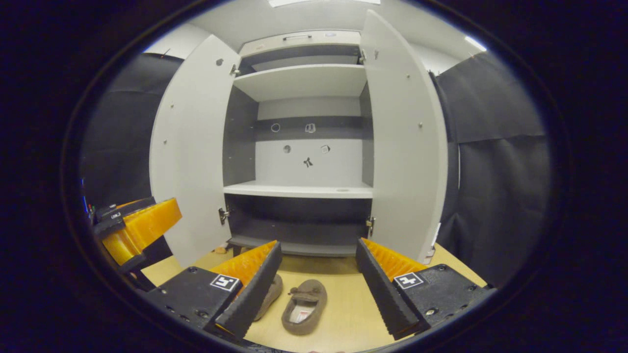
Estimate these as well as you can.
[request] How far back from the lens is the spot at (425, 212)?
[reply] Around 0.159 m.
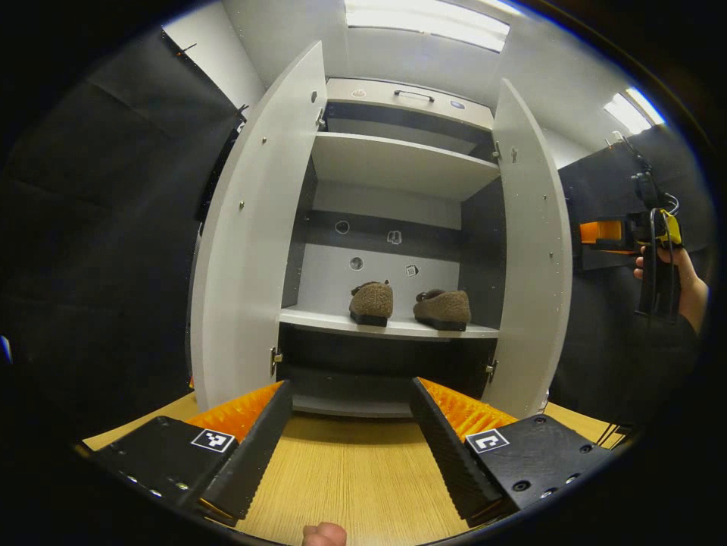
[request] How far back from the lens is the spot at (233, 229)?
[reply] Around 0.210 m.
